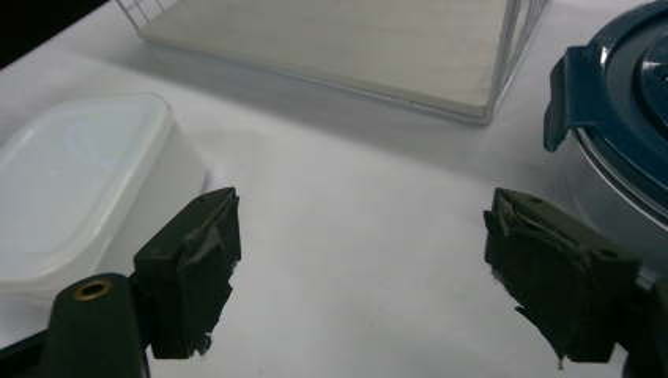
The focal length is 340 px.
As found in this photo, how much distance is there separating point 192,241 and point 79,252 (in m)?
0.12

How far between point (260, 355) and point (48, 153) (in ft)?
0.55

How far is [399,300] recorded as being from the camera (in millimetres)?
172

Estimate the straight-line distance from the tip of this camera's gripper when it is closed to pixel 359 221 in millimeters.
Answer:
91

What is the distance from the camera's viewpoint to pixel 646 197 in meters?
0.12

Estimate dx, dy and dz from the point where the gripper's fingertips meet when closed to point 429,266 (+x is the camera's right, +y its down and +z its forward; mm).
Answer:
(41, 34, 66)

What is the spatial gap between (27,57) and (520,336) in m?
0.61

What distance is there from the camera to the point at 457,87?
229 millimetres

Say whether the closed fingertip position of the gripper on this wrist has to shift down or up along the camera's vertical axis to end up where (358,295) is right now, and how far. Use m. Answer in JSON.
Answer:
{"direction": "down", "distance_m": 0.049}

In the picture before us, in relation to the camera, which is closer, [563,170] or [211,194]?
[211,194]

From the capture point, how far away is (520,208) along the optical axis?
0.275 feet

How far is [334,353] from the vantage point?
0.537 feet

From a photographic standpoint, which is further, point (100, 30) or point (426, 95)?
point (100, 30)

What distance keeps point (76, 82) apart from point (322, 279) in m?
0.38

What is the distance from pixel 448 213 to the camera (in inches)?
7.63

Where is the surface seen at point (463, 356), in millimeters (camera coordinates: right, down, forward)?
(58, 75, 152)

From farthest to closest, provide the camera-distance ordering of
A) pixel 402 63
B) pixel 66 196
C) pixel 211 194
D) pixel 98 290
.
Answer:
pixel 402 63 > pixel 66 196 > pixel 211 194 > pixel 98 290

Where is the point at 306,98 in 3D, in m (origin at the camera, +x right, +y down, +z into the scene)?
(-0.022, -0.073, 0.278)

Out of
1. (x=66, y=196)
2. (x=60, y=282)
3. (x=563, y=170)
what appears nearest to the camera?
(x=60, y=282)

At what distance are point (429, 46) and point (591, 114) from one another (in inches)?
6.15

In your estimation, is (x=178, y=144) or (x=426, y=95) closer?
(x=178, y=144)

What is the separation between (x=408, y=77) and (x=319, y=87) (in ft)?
0.25

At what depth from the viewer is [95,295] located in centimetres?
6.1

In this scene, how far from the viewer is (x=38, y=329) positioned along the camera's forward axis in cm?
20.5

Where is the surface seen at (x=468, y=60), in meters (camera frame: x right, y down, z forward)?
(0.096, -0.091, 0.243)

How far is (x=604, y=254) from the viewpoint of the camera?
2.51 inches

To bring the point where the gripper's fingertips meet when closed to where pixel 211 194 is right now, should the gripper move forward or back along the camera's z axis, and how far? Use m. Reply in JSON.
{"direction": "back", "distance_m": 0.020}
